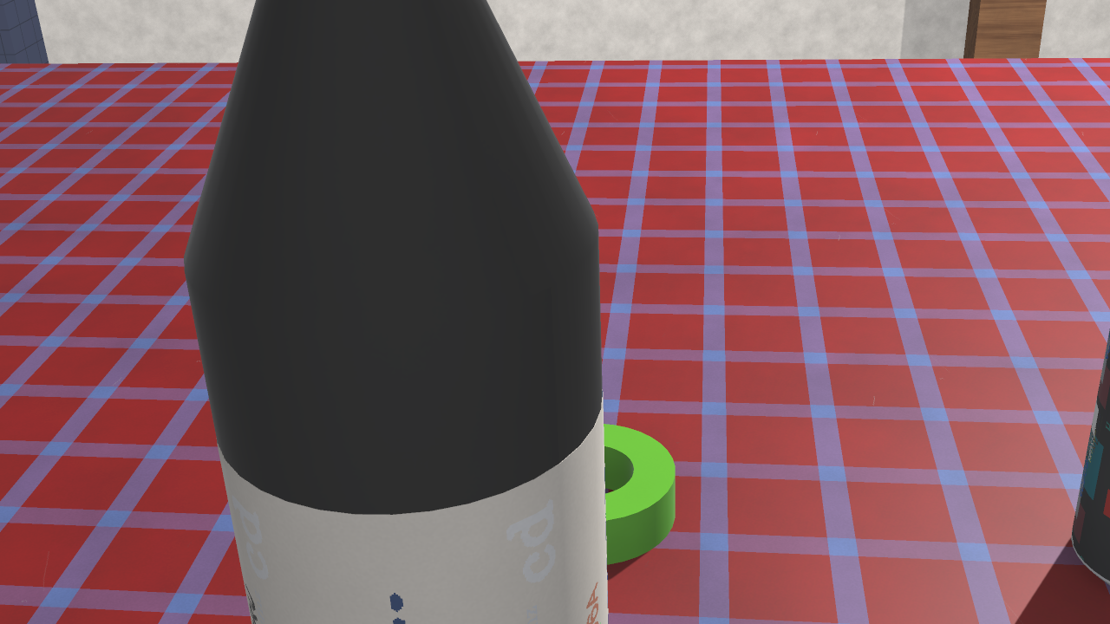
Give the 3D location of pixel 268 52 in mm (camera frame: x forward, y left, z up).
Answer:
(202, 46, 42)

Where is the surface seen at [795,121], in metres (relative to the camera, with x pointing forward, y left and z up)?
(0.838, -0.160, 0.127)

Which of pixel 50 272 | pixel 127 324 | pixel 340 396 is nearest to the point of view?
pixel 340 396

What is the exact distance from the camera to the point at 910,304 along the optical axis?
60.0 cm

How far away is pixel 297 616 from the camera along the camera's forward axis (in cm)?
23.4

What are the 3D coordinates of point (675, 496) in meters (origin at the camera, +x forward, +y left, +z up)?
(0.454, -0.043, -0.067)

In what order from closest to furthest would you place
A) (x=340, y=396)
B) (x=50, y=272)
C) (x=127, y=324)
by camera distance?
(x=340, y=396), (x=127, y=324), (x=50, y=272)

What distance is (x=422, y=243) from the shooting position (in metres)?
0.200

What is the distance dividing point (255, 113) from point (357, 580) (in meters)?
0.083

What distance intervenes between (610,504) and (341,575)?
0.723 feet

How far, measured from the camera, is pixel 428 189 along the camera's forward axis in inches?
7.86

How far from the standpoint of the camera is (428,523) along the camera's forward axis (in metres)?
0.218

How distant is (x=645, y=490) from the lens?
442 mm

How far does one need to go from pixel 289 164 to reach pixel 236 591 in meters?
0.269

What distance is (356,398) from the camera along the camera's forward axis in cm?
20.6

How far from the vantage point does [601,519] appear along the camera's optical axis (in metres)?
0.253

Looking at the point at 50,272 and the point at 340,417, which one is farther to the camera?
the point at 50,272

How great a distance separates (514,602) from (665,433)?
0.923 feet

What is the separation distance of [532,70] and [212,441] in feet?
1.716

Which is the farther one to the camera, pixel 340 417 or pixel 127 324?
pixel 127 324

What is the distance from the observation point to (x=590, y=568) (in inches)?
9.83

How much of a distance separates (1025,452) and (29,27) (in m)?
2.180
